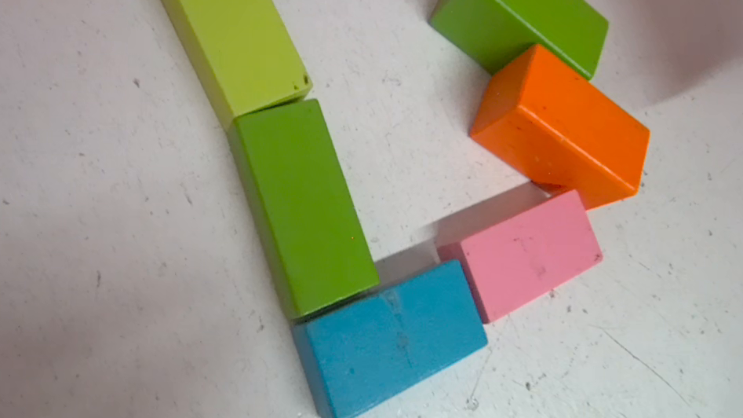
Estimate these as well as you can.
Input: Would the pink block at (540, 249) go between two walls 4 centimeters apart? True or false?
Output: True.
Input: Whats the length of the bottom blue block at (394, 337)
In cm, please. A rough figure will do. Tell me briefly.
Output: About 6 centimeters, I think.
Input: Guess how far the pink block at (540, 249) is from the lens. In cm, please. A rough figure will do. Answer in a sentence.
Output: The depth is 19 centimeters.
